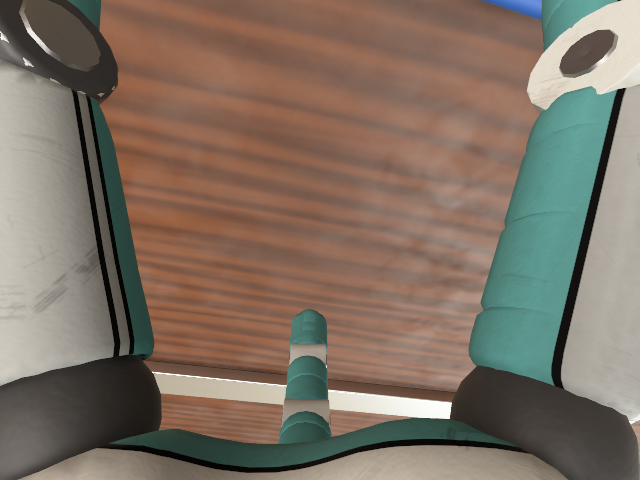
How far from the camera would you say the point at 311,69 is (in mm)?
202

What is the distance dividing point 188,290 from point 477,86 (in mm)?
260

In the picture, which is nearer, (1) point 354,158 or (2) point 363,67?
(2) point 363,67

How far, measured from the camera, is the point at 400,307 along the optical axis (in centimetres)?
34.7

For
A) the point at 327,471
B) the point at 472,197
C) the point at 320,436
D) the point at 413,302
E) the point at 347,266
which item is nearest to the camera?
the point at 327,471

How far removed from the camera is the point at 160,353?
0.409 meters

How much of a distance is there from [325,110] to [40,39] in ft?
0.580

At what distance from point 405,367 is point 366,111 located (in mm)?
298

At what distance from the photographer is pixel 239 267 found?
31.2 cm

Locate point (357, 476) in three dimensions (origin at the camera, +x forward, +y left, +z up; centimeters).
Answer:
(3.5, -0.3, -2.0)

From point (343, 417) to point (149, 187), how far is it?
1.315 ft

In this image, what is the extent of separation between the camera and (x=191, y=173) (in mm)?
249

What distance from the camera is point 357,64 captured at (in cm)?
20.0

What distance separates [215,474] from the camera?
4.1cm

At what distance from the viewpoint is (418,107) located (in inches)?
8.50

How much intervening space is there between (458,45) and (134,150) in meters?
0.187

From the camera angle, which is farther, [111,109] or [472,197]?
[472,197]

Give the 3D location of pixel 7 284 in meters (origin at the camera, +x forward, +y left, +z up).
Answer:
(0.041, 0.032, -0.005)

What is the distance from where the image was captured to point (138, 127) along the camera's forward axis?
0.227 m

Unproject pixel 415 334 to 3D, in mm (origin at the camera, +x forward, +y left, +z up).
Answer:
(377, -90, -89)

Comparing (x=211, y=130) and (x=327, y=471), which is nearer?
(x=327, y=471)

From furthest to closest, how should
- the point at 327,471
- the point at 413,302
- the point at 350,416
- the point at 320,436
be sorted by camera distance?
1. the point at 350,416
2. the point at 413,302
3. the point at 320,436
4. the point at 327,471

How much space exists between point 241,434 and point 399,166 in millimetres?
488
